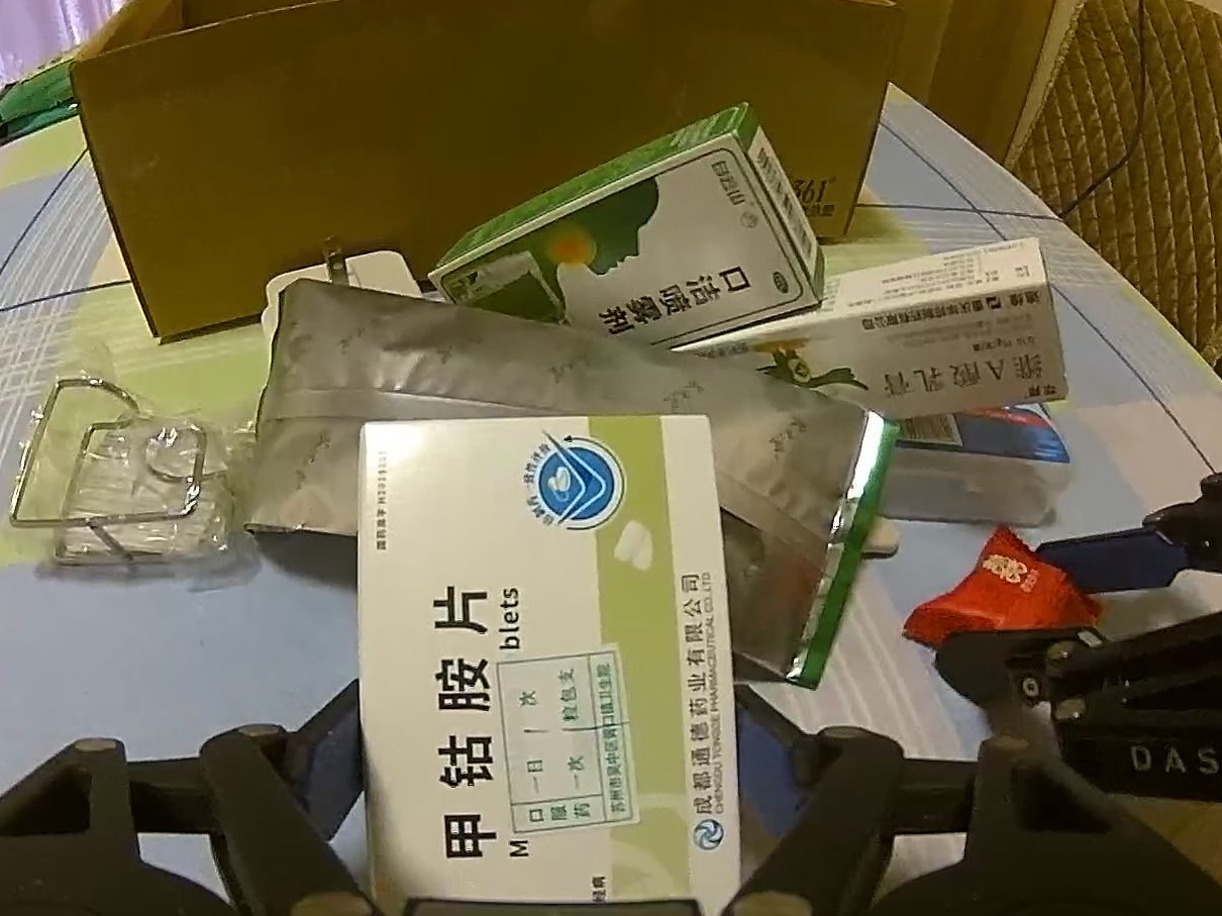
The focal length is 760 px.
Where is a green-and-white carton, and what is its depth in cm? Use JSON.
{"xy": [549, 740], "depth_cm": 13.1}
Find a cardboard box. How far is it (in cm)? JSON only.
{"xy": [376, 88], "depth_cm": 22.9}
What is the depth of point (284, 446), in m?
0.198
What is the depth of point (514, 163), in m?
0.269
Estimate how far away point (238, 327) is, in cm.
28.9
